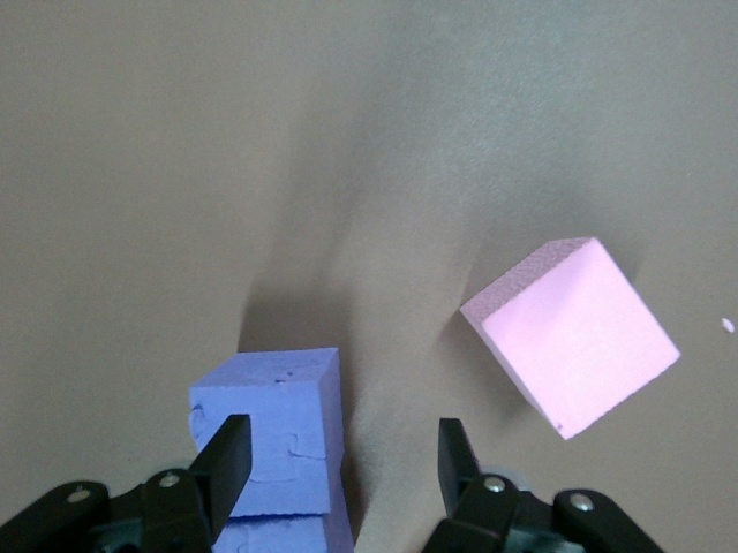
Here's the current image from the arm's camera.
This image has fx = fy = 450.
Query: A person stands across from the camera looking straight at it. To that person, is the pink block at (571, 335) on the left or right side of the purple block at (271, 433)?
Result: left
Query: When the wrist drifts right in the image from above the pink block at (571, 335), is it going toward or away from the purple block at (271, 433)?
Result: away from
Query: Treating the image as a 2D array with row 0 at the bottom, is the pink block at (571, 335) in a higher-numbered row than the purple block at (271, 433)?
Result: yes
